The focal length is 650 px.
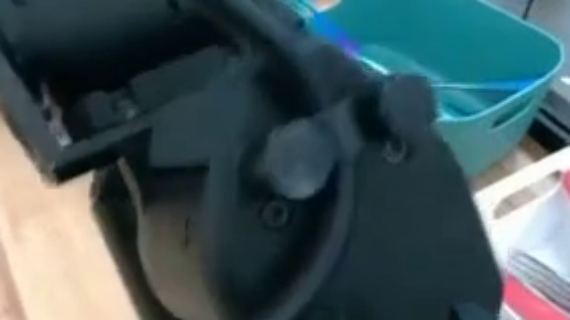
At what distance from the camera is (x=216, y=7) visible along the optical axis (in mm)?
124

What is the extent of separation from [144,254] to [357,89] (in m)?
0.069

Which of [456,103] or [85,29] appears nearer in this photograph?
[85,29]

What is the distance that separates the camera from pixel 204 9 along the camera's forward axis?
125 mm

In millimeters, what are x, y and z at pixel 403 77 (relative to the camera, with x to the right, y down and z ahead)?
(25, -17, 135)

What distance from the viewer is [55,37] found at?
0.170 meters

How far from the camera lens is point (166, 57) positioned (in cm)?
17.9

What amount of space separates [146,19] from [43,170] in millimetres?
46

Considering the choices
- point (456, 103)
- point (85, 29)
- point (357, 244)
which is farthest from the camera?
point (456, 103)

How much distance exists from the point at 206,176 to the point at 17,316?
321 mm

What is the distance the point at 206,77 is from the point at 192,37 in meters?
0.012

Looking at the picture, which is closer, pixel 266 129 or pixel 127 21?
pixel 266 129

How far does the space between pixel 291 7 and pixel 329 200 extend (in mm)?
421

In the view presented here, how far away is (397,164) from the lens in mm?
132

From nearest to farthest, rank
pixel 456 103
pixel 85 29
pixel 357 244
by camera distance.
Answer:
1. pixel 357 244
2. pixel 85 29
3. pixel 456 103

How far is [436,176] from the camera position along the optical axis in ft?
0.442

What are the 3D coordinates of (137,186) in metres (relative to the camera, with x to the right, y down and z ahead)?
(-0.035, 0.007, 0.162)

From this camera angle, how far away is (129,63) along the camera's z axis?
0.573 ft

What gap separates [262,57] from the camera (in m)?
0.128

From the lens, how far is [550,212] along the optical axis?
0.392 metres

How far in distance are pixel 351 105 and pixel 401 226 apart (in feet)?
0.087

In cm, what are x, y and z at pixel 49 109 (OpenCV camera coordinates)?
(-5.8, -1.2, 16.9)

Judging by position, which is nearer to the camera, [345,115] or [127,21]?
[345,115]
